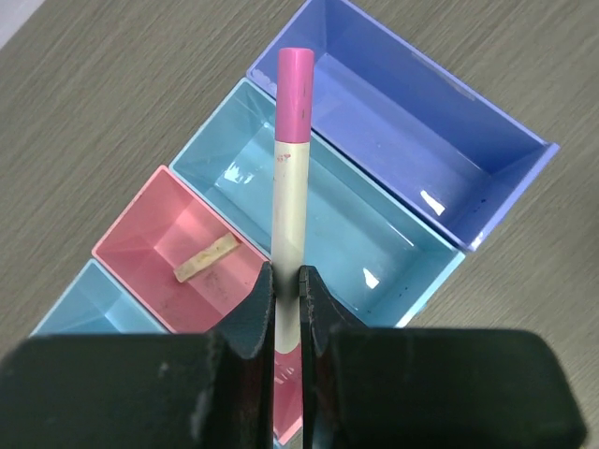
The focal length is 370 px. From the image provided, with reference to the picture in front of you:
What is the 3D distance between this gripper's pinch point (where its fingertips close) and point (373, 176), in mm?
91

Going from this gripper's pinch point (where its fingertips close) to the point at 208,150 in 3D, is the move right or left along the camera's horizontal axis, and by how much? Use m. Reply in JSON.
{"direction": "left", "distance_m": 0.059}

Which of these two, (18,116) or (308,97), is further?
(18,116)

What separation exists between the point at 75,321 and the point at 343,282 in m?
0.200

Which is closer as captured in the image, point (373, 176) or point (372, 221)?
point (373, 176)

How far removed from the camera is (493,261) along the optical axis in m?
0.268

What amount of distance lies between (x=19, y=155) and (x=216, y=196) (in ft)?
0.647

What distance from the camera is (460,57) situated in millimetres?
277

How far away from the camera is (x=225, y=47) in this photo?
0.991 feet

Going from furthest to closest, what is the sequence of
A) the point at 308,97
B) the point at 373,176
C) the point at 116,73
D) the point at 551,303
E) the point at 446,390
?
1. the point at 116,73
2. the point at 551,303
3. the point at 373,176
4. the point at 308,97
5. the point at 446,390

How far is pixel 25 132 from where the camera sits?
32.3cm

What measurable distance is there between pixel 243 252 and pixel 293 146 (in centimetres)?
17.4

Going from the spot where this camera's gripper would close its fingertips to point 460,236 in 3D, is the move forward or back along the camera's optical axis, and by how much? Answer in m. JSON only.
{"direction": "forward", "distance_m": 0.074}

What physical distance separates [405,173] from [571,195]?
4.67 inches

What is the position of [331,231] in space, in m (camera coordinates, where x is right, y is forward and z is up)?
(0.024, 0.281, -0.004)

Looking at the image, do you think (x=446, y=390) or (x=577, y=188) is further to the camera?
(x=577, y=188)

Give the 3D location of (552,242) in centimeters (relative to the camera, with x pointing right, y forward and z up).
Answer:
(18.2, 26.3, -1.2)

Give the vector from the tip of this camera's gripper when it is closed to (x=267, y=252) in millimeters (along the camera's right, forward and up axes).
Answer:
(-17, 73, 3)

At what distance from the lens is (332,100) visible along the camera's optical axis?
11.24 inches

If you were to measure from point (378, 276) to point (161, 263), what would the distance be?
16.9cm

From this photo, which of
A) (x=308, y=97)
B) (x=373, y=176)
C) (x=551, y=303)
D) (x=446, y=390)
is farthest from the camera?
(x=551, y=303)

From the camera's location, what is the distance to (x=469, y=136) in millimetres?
246

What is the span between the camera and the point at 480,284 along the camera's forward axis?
0.268 meters

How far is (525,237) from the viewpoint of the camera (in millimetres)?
265

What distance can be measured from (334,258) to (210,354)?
0.814 ft

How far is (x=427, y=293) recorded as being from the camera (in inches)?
7.83

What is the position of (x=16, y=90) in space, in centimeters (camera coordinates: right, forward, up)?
(-25.5, 32.6, 12.2)
